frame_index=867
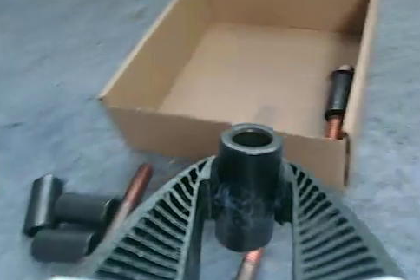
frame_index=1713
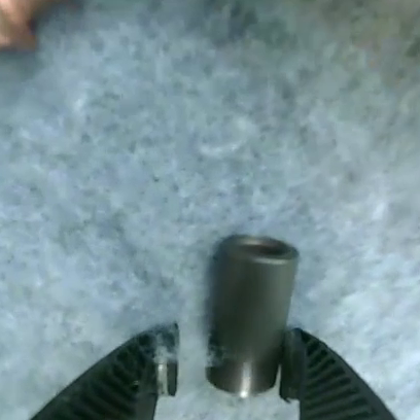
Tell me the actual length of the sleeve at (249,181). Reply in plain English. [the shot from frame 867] Looks like 3.8 cm.
